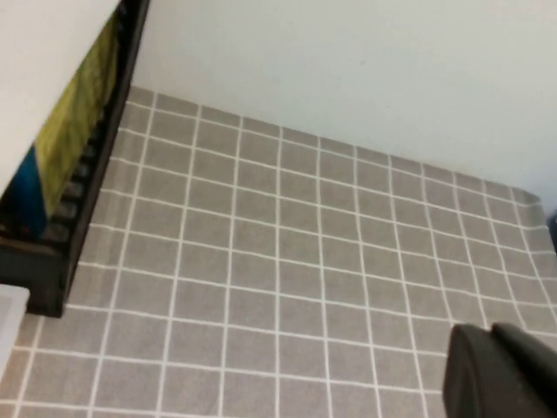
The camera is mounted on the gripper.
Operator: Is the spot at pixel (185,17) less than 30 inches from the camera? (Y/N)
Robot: Y
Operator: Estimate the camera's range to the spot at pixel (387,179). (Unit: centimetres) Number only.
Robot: 64.1
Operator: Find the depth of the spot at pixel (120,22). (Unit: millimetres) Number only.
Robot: 472
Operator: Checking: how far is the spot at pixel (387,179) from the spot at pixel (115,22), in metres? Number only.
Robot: 0.353
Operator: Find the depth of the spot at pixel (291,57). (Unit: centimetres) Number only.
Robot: 54.2
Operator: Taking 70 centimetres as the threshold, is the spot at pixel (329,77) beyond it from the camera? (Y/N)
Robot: N
